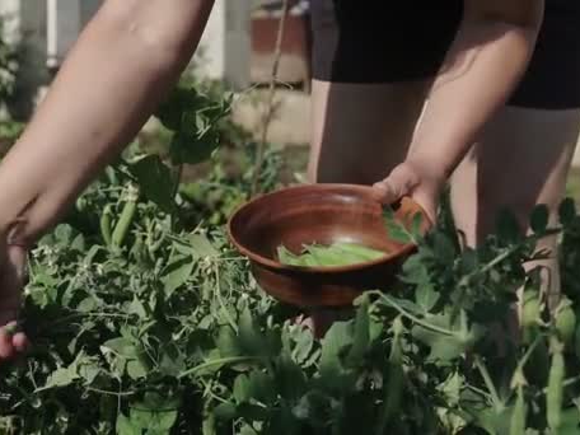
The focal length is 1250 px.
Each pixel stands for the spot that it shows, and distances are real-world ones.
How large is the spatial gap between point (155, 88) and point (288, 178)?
7.47 ft

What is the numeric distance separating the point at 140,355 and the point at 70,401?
9 centimetres

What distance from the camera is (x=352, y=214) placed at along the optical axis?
1370mm

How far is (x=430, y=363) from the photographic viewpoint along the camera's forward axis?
1.11 metres

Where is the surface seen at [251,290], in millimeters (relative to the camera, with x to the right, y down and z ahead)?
(-46, 86, 1470)

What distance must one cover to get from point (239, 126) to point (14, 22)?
1.01 metres

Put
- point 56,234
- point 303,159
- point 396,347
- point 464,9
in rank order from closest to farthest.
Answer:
point 396,347, point 464,9, point 56,234, point 303,159

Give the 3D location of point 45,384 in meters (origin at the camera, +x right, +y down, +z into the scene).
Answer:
(-0.23, 0.16, 1.19)

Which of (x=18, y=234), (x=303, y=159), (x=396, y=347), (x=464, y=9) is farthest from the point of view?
(x=303, y=159)

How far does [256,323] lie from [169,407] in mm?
112

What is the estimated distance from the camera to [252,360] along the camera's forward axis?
3.53 feet

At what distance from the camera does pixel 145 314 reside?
1306 millimetres

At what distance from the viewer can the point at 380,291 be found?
1.14 metres

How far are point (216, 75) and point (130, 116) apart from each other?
3.30 m

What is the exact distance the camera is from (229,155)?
13.0ft

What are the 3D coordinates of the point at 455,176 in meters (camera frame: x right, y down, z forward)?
(0.25, -0.06, 1.87)

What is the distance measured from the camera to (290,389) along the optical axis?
1001mm

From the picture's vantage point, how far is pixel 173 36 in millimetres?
1197

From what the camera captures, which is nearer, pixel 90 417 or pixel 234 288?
pixel 90 417

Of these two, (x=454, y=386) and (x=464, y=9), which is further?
(x=464, y=9)

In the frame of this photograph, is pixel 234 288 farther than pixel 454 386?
Yes

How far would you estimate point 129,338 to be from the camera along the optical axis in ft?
3.98

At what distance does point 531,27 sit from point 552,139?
1.34 ft
